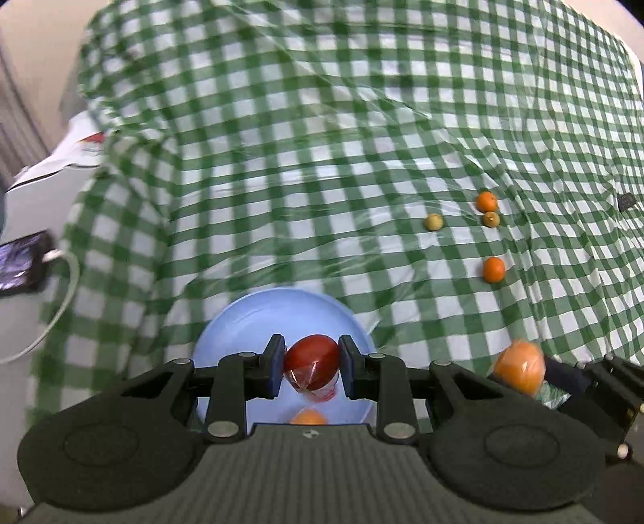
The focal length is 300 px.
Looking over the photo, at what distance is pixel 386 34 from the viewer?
0.436 metres

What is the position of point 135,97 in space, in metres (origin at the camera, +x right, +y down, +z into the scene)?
(-0.345, -0.333, 0.436)

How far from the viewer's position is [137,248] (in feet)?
1.193

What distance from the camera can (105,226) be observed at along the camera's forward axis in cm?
32.8

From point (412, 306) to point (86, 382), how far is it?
384 millimetres

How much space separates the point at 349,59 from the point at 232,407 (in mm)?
602

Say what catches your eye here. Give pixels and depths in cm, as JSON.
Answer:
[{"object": "green checked cloth", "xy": [322, 141], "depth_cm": 53.0}, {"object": "orange fruit", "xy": [307, 416], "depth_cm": 26.5}, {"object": "red wrapped fruit", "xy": [312, 362], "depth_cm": 13.1}, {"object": "yellowish fruit", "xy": [433, 221], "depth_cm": 42.2}, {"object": "white box", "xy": [74, 144], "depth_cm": 33.4}, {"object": "light blue plate", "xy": [241, 322], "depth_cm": 34.8}]

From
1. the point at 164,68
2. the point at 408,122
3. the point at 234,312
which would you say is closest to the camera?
the point at 234,312

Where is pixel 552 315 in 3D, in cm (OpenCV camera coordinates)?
(35.3, 6.8, 33.2)

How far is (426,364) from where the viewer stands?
0.317m

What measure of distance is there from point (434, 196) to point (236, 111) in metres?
0.388

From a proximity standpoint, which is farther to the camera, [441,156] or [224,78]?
[441,156]

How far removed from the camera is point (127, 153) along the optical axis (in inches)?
14.71

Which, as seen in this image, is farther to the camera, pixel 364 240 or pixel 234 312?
pixel 364 240

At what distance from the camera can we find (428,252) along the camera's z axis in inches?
16.03

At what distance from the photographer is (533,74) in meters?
0.454

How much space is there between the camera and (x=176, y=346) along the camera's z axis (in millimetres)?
335

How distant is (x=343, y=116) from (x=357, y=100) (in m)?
0.043
